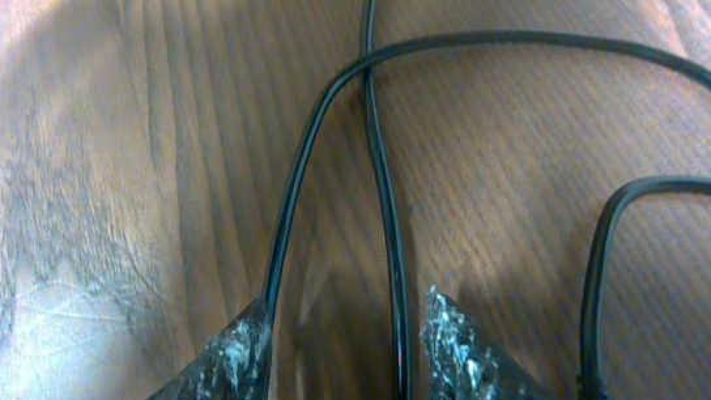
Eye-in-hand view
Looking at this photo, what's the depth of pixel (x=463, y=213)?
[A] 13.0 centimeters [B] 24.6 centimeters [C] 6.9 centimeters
[A] 13.0 centimeters
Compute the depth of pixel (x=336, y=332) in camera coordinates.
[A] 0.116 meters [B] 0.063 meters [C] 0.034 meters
[A] 0.116 meters
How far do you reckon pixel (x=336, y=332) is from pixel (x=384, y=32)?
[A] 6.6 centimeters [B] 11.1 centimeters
[B] 11.1 centimeters
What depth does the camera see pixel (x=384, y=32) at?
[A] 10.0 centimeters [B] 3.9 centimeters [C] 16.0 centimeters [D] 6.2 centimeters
[C] 16.0 centimeters
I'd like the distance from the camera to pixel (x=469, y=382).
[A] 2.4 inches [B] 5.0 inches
[A] 2.4 inches
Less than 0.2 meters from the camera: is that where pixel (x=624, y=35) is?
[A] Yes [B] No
[A] Yes
